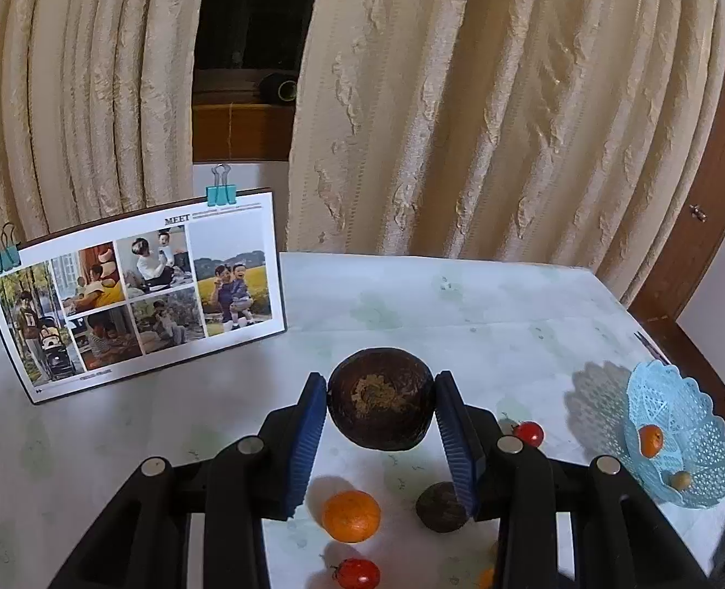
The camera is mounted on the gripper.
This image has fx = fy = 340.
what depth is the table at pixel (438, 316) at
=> 395 mm.
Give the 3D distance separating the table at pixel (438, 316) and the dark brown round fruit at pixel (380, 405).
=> 296 mm.
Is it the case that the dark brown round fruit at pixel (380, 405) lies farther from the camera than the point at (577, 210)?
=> No.
